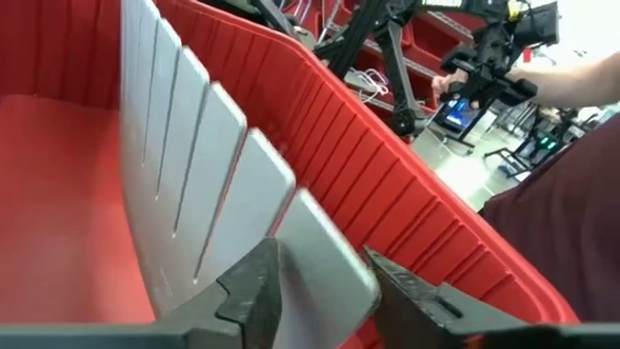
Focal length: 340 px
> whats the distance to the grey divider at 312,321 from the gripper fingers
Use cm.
2.1 centimetres
